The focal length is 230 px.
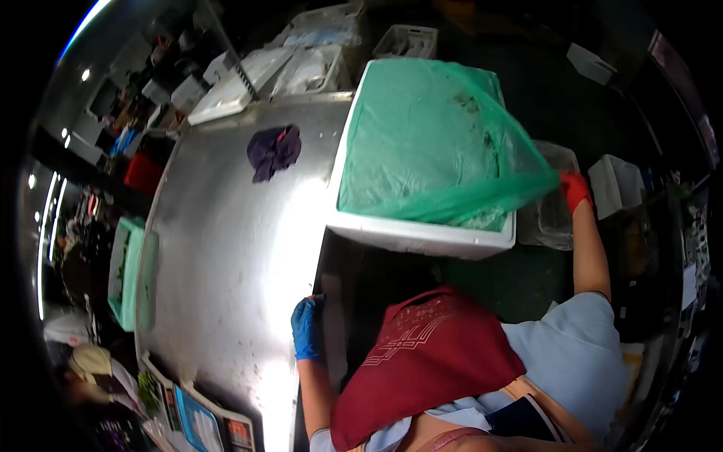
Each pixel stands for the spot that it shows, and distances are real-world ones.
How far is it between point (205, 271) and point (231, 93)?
0.753 meters

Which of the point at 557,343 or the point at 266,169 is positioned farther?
the point at 266,169

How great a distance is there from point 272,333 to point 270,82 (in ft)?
3.636

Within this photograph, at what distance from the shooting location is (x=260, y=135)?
2.363ft

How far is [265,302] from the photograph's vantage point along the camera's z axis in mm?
568

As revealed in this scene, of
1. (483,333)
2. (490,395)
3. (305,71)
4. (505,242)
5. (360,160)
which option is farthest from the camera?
(305,71)

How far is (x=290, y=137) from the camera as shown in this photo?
69.4 cm

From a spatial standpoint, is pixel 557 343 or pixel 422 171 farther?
pixel 422 171

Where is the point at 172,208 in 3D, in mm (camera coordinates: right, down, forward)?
(-878, -77, 726)

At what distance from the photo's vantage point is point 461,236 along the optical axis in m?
0.474

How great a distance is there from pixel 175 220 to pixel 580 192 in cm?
132.7

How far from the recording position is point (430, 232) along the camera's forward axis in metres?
0.492

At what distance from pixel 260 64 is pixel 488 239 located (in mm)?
1232

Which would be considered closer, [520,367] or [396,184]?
[520,367]

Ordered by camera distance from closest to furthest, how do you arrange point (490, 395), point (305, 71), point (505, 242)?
point (490, 395)
point (505, 242)
point (305, 71)

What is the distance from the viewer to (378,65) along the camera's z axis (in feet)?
1.957

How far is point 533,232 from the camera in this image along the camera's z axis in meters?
1.066

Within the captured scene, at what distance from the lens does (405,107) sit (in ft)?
1.781

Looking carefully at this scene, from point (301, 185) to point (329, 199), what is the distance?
0.106m

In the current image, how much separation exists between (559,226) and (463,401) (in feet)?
5.525

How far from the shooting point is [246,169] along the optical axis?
27.35 inches

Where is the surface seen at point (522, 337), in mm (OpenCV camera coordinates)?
(167, 124, 195)

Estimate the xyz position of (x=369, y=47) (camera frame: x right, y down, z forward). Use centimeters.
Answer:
(-2.2, -128.6, 130.0)
